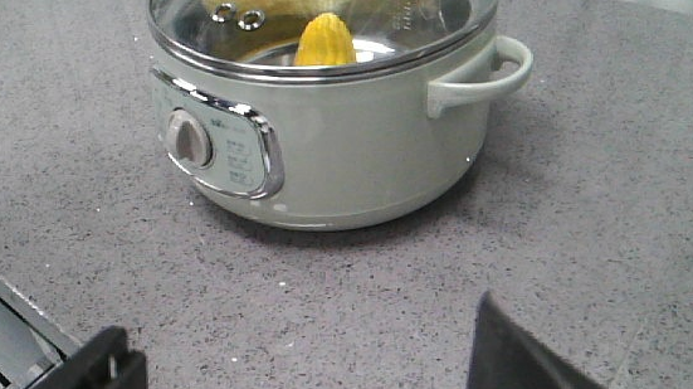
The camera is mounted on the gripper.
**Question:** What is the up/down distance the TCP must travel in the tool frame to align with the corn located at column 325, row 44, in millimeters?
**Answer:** up by 17 mm

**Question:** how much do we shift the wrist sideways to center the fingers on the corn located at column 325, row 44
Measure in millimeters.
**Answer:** right by 18 mm

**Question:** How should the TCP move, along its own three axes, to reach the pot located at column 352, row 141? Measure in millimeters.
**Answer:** right by 31 mm; down by 27 mm; forward by 257 mm

